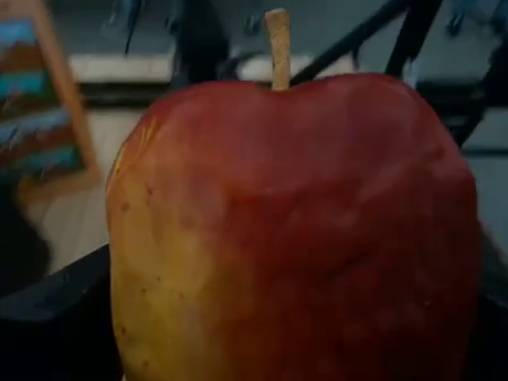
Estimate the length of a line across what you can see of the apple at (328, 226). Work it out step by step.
Physical size ~ 6.9 cm
Edge pixels: (108, 226), (479, 226)
Size in pixels = 479 - 108 = 371 px
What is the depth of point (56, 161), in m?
0.50
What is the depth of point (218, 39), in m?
0.57
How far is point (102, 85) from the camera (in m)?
0.72
